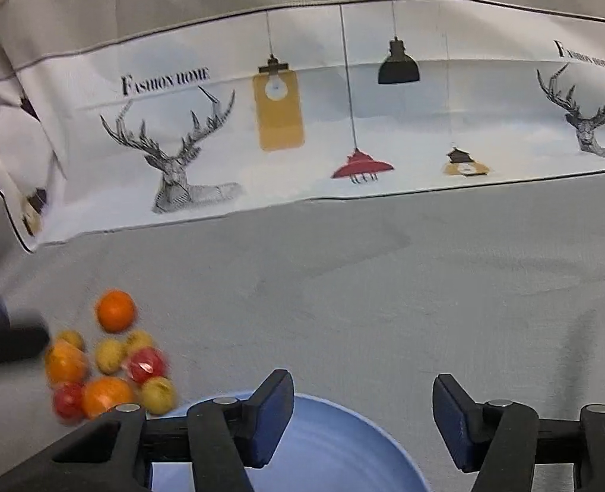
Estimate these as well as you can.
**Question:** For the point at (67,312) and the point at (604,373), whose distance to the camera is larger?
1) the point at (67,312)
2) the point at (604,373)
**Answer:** 1

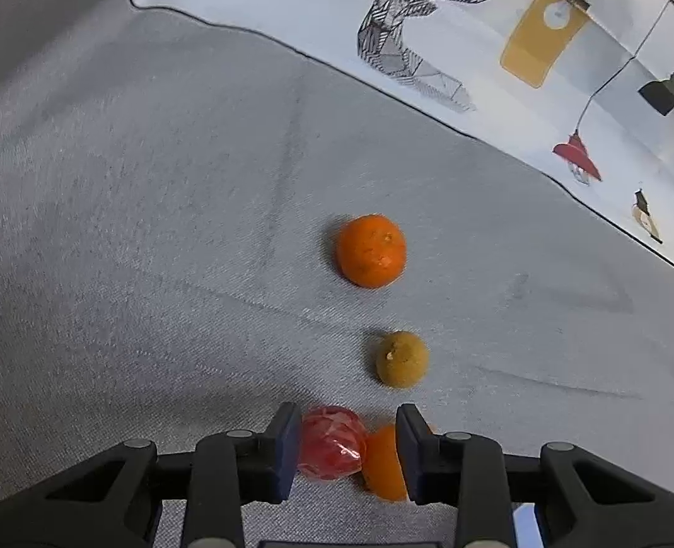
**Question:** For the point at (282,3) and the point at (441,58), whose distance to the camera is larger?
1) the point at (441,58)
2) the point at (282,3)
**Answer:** 1

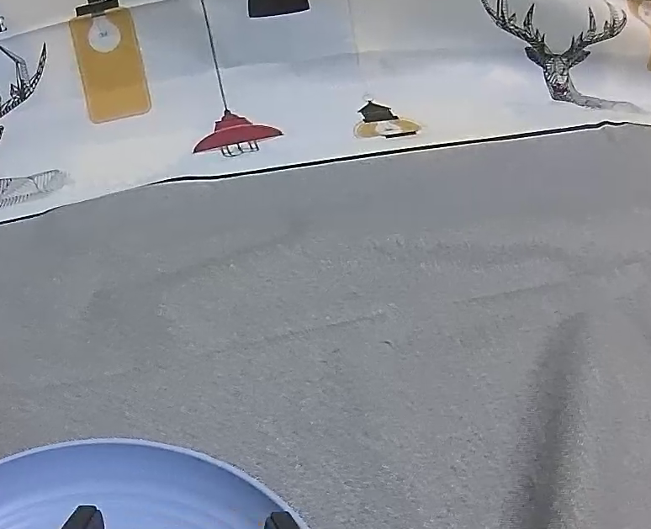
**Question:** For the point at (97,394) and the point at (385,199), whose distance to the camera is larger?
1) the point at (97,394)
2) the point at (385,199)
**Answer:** 2

